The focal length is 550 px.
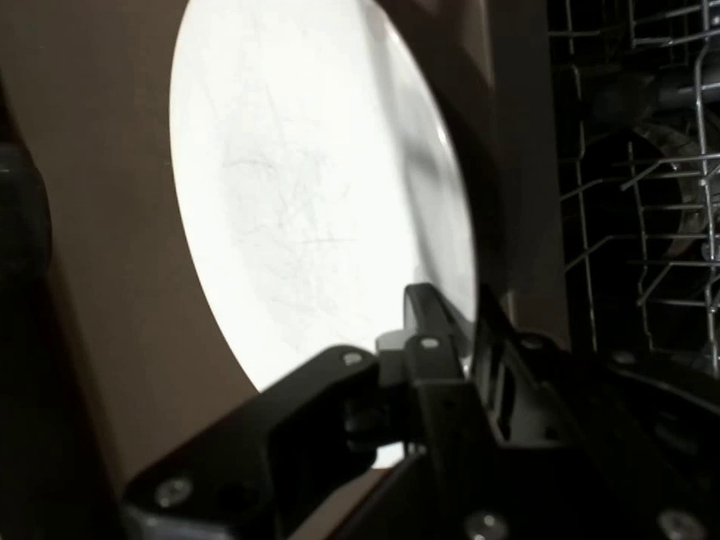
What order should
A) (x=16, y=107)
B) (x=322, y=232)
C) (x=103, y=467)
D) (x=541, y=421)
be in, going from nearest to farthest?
(x=541, y=421) → (x=322, y=232) → (x=16, y=107) → (x=103, y=467)

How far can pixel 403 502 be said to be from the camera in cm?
8.4

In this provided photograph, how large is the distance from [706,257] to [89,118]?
49.9 cm

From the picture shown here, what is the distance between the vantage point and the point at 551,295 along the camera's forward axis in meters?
0.208

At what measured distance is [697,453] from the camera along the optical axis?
0.354 ft

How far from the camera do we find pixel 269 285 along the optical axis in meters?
0.249

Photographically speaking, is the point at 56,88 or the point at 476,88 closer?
the point at 476,88

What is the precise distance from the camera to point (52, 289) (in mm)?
557

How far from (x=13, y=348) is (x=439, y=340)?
0.624 metres

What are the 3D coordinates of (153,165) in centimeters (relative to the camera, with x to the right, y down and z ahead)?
(-12.8, -6.5, 33.9)

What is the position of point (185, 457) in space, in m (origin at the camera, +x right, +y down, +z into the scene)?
(-0.029, 0.031, 0.091)

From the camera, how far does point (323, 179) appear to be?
202mm

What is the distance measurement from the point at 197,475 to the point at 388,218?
114 millimetres

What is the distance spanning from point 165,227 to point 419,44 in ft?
0.751

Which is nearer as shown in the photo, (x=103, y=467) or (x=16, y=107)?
(x=16, y=107)

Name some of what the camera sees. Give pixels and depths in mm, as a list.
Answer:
- plate (305, 187): 211 mm

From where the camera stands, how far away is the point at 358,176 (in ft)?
0.616

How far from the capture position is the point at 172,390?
1.401 ft
